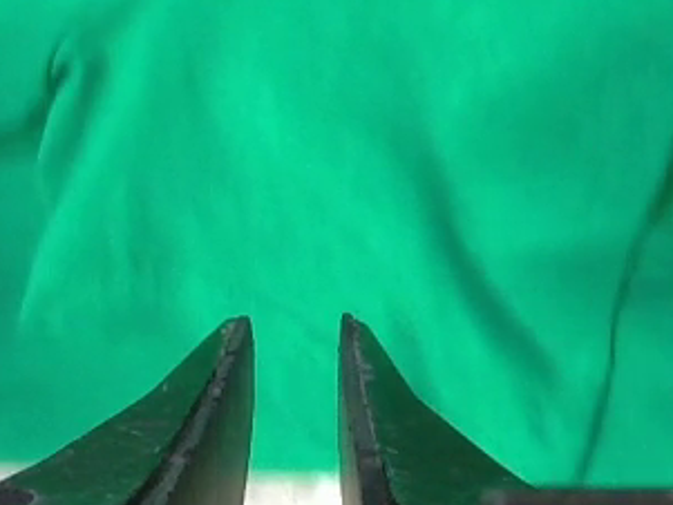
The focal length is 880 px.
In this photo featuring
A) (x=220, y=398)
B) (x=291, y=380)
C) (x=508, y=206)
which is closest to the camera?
(x=220, y=398)

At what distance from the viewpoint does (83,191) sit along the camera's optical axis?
0.25 meters

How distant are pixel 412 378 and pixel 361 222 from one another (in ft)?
0.13

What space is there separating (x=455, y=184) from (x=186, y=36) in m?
0.08

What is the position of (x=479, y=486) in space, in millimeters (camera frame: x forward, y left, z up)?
(80, -13, -21)

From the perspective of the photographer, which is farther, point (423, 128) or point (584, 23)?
point (423, 128)

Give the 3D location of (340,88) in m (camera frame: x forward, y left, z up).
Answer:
(0.200, -0.001, 0.037)

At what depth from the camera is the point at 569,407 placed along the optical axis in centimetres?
18.8

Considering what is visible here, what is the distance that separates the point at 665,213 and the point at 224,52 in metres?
0.11

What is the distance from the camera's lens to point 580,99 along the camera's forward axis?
17.4 centimetres

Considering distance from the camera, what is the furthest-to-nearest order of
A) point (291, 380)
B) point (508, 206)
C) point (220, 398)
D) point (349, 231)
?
point (291, 380)
point (349, 231)
point (508, 206)
point (220, 398)

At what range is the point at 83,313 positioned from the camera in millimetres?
269

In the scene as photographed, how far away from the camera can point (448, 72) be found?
18.6cm

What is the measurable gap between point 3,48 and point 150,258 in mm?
75

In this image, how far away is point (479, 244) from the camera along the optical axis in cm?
19.1

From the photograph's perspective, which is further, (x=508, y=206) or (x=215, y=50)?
(x=215, y=50)

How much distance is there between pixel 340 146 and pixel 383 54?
0.95 inches

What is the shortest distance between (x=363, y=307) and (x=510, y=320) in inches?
1.52

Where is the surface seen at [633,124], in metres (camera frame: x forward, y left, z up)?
(0.170, -0.057, 0.025)

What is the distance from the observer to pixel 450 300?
198 mm

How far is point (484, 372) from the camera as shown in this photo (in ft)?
0.65

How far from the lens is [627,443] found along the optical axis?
184mm
